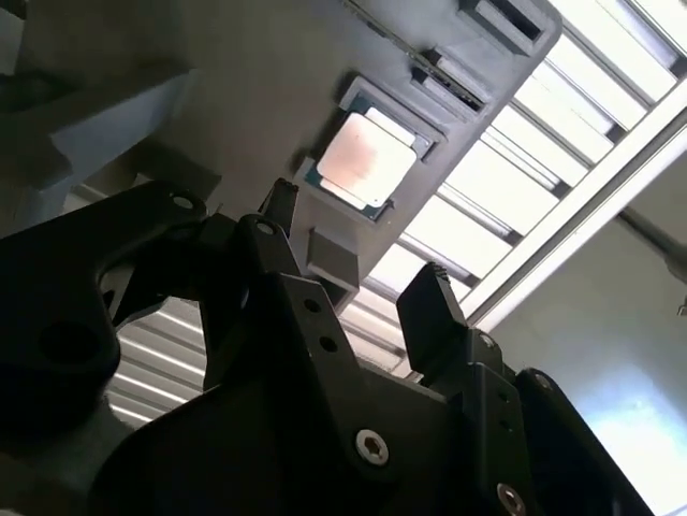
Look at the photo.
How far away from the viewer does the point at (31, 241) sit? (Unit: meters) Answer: The camera is 0.072 m from the point at (31, 241).
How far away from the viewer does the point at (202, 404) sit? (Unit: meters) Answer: The camera is 0.067 m from the point at (202, 404).
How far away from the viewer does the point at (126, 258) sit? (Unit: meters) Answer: The camera is 0.082 m from the point at (126, 258).
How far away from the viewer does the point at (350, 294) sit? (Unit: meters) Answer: The camera is 0.237 m from the point at (350, 294).
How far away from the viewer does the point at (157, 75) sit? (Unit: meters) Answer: The camera is 0.182 m from the point at (157, 75).
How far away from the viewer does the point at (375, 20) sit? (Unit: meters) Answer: The camera is 0.199 m from the point at (375, 20).
